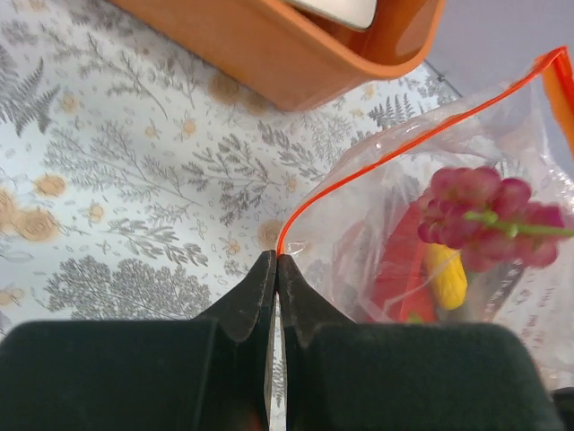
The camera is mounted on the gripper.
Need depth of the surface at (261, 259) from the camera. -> 13.1 cm.
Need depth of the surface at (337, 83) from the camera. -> 32.9 cm.
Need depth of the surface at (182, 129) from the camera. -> 38.2 cm.
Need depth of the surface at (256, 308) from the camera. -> 8.6 cm.
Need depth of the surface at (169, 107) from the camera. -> 37.8 cm.
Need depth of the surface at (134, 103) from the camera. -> 36.2 cm.
